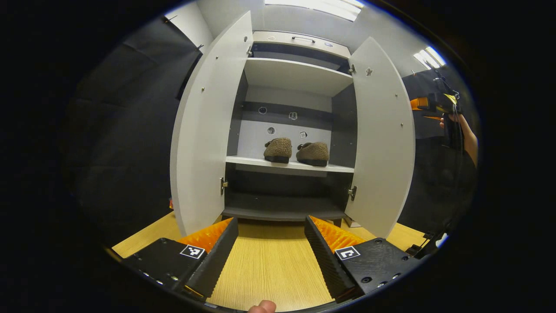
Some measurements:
front-most of the spot at pixel (296, 239), the spot at pixel (303, 136):
the spot at pixel (296, 239)
the spot at pixel (213, 117) camera depth:
0.27 metres
measured distance the spot at pixel (296, 239) to the spot at pixel (213, 117):
0.56 metres
true distance the spot at pixel (289, 261) to the spot at pixel (167, 108):
1.05 metres
camera range to the spot at pixel (289, 261):
0.33 metres
the spot at pixel (376, 202) depth (from camera):
0.30 metres
